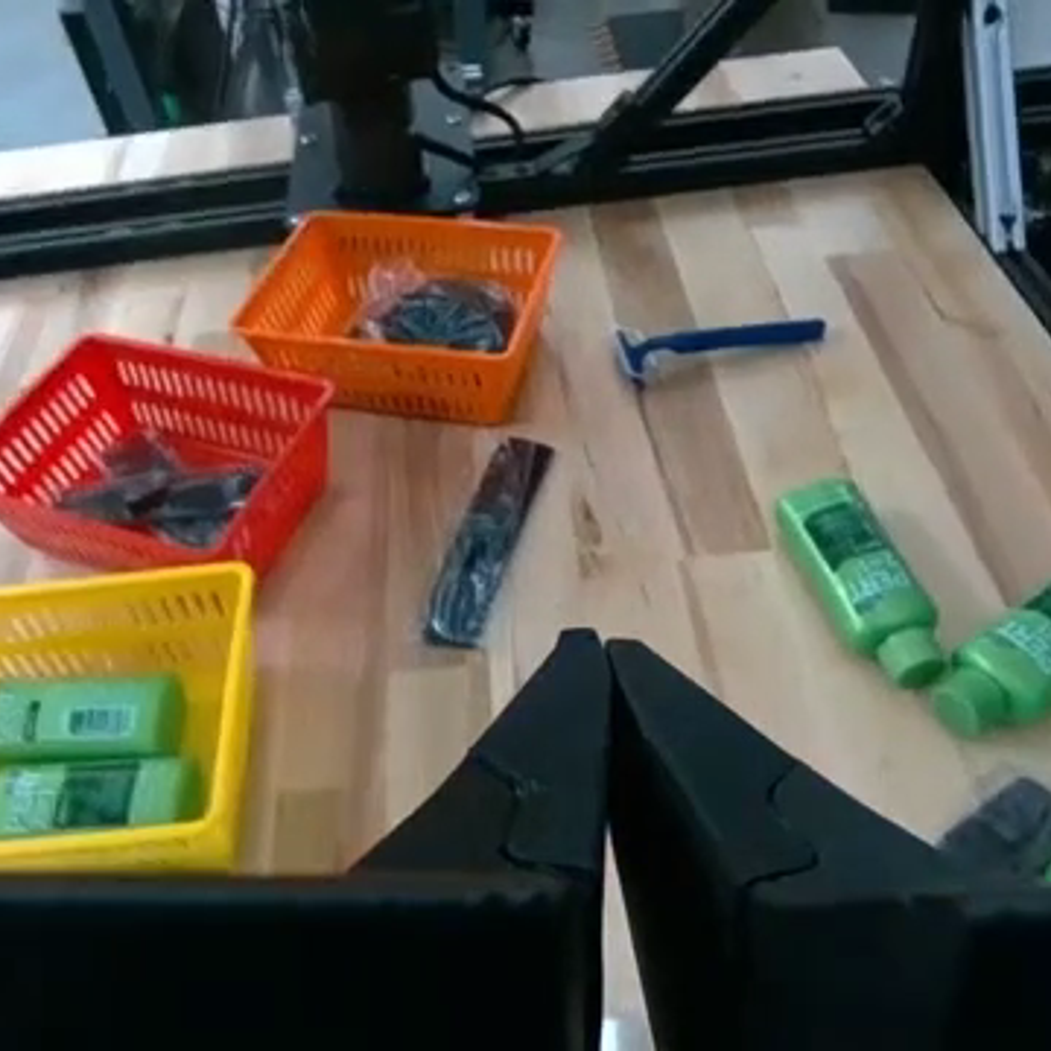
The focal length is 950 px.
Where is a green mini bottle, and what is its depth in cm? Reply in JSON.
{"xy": [880, 611], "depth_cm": 43.9}
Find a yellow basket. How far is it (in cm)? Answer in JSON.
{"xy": [135, 623], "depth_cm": 45.3}
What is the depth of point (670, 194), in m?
0.788
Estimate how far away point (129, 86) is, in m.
2.110
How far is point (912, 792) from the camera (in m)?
0.402
